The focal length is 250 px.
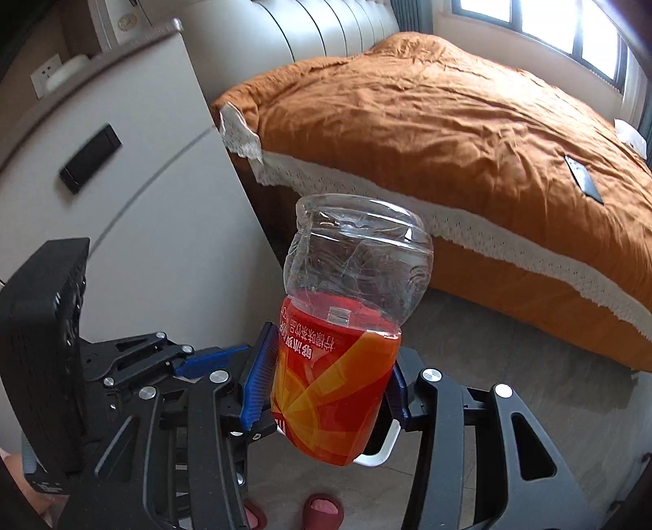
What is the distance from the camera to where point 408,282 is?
0.088m

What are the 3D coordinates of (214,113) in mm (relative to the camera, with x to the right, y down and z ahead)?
(-231, -321, 412)

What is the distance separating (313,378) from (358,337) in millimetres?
23

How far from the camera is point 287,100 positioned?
0.507 meters

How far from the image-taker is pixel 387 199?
444 mm

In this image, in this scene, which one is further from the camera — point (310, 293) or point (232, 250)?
point (232, 250)

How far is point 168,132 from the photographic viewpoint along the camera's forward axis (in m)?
0.221

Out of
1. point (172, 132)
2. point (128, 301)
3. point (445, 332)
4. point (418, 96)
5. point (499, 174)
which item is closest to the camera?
point (172, 132)

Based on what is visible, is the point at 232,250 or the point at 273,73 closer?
the point at 232,250

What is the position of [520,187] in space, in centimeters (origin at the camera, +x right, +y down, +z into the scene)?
(32.8, -13.6, 30.9)

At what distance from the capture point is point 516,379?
547 mm

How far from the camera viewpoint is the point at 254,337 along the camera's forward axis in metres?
0.575

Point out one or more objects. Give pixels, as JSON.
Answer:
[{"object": "dark recessed handle", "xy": [90, 159]}, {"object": "dark phone", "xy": [583, 179]}]

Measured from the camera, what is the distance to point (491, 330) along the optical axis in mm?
653

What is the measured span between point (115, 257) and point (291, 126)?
0.404 m

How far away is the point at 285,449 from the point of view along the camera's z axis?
554 mm

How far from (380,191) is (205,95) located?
457 mm

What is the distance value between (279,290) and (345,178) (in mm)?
311
